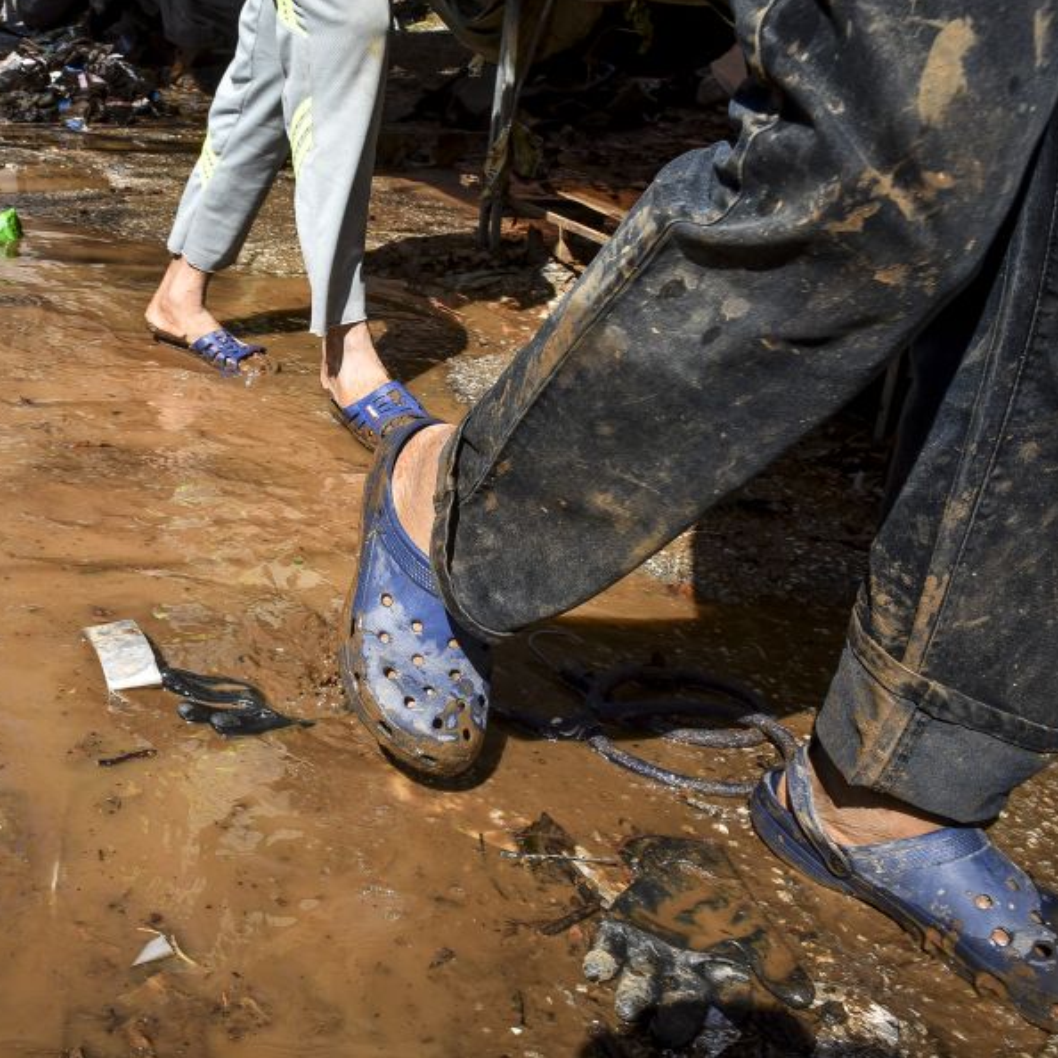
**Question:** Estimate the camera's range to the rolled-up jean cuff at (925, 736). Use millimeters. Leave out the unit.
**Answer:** 1099

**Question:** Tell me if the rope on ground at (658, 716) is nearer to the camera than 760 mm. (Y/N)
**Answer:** N

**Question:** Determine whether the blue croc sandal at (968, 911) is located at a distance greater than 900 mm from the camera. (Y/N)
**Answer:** Y

